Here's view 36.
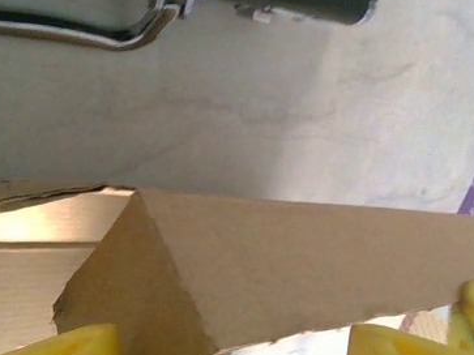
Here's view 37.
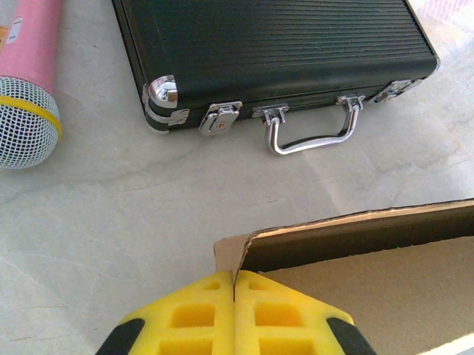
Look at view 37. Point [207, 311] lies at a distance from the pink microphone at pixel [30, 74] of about 19.3 centimetres.
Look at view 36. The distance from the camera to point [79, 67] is 23.9 centimetres.
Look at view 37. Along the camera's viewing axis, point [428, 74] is 29.7 centimetres out.
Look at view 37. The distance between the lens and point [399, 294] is 13.2 centimetres.
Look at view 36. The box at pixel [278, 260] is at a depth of 12.4 centimetres.
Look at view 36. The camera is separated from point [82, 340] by 8.3 centimetres.
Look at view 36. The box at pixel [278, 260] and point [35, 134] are 16.0 centimetres apart.
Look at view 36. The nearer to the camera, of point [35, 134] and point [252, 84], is point [35, 134].
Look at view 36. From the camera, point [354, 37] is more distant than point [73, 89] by 11.9 centimetres.
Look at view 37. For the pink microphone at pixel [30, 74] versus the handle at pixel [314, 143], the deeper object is the handle.
